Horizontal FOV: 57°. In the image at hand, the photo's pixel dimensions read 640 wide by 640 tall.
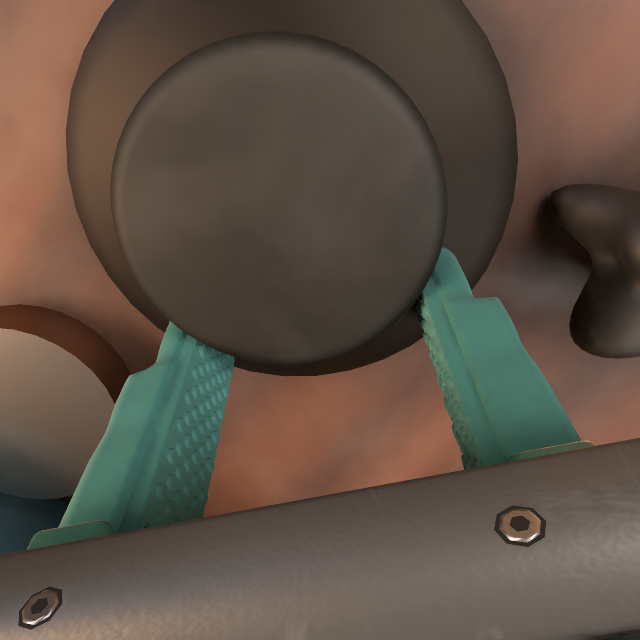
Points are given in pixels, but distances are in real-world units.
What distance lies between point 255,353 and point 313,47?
62mm

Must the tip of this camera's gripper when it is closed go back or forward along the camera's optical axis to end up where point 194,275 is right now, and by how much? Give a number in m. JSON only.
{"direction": "back", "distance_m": 0.031}

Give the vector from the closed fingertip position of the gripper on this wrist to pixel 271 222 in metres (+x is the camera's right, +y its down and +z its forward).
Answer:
(-0.009, -0.016, -0.037)

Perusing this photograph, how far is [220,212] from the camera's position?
0.379 feet

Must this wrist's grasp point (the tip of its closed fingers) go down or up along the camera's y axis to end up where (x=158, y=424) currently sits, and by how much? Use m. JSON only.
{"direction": "down", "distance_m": 0.022}

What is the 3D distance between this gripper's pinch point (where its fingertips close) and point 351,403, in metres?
0.04

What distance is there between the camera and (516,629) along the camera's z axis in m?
0.05

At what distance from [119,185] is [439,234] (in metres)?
0.06

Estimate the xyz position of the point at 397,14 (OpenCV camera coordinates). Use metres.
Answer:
(0.016, -0.064, 0.124)

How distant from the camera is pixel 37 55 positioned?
14.1 cm

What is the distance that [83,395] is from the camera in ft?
0.55

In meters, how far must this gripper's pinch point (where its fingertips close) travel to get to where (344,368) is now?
0.02

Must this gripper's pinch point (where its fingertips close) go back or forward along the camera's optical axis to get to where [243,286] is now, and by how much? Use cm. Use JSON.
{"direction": "back", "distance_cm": 3.0}

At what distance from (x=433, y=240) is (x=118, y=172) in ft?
0.21

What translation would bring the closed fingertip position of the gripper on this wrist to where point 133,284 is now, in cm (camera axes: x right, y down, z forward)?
(-4.8, -0.6, 0.1)

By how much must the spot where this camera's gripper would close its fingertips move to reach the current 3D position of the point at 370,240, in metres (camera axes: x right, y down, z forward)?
(0.011, -0.013, -0.036)

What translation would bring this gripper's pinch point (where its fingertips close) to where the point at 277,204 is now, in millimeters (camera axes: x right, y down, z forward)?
(-8, -19, -38)

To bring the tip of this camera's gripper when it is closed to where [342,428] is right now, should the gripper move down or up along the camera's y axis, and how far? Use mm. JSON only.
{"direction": "down", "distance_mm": 37}

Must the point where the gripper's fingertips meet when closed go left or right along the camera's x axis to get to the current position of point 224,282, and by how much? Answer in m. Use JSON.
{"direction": "left", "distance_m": 0.019}

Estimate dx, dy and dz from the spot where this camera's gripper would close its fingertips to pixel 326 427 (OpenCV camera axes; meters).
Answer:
(0.003, 0.037, 0.034)
